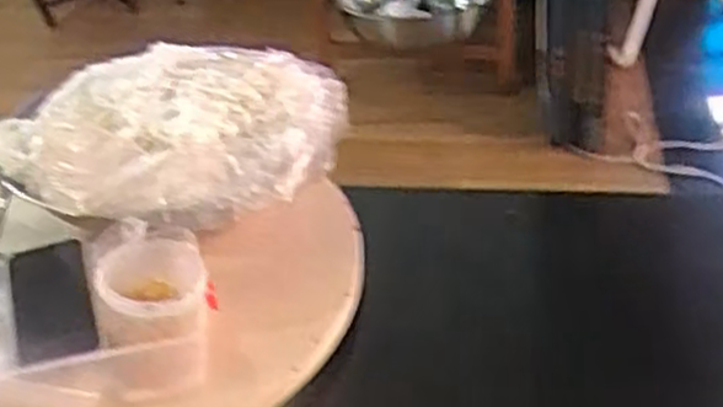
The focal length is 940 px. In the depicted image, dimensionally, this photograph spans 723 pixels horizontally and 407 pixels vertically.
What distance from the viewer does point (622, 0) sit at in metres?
2.546

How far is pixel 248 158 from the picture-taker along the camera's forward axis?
0.909m

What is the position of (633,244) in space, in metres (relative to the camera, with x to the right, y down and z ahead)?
(0.301, 0.044, 1.068)

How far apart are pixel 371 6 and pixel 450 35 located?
0.221 m

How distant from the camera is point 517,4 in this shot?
7.235ft

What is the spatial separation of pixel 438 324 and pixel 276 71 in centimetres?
40.7

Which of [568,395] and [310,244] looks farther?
[568,395]

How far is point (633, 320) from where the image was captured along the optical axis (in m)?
1.063

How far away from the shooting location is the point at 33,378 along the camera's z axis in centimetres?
78.6

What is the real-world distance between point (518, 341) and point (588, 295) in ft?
0.358

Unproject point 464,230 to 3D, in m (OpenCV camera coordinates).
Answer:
(0.120, 0.031, 1.121)

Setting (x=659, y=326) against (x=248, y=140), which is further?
(x=659, y=326)

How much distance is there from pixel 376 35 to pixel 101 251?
153.0 cm

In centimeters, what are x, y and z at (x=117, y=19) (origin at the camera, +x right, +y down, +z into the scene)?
(-72.0, -54.3, 271.4)

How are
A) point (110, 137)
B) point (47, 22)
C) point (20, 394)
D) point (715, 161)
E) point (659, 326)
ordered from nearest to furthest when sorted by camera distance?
point (20, 394) → point (110, 137) → point (659, 326) → point (715, 161) → point (47, 22)

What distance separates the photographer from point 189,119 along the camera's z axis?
0.919m

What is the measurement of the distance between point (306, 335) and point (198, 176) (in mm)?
179

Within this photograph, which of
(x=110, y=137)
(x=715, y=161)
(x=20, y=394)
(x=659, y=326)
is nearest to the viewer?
(x=20, y=394)

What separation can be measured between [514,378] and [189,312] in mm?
504

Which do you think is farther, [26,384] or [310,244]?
[310,244]

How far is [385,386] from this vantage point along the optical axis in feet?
4.090

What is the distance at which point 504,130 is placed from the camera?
2.258 m

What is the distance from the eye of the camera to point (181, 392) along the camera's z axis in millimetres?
832
